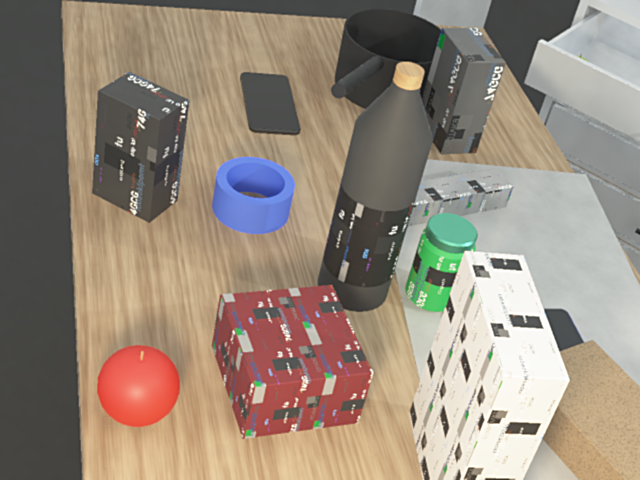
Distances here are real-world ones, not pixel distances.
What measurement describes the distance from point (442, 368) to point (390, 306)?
0.246 m

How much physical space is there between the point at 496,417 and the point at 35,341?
4.095ft

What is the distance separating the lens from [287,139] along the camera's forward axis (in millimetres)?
1541

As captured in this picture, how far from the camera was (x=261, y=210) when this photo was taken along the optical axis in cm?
133.7

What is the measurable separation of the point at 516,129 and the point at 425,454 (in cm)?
73.4

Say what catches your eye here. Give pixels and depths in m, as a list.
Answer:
- pot (384, 41): 1.744 m

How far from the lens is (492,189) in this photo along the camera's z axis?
146.5cm

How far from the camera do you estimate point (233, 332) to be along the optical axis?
43.42 inches

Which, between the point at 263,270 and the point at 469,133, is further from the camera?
the point at 469,133

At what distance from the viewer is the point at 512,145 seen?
1640 mm

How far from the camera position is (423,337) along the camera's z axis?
49.78 inches

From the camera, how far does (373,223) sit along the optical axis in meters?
1.196

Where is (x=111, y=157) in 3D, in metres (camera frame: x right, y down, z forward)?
(-0.257, -0.102, 1.313)

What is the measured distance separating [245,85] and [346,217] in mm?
482

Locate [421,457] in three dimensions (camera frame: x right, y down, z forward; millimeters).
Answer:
(105, 226, 1106)

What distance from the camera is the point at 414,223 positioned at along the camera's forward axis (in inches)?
56.28

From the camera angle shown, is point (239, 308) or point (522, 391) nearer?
point (522, 391)
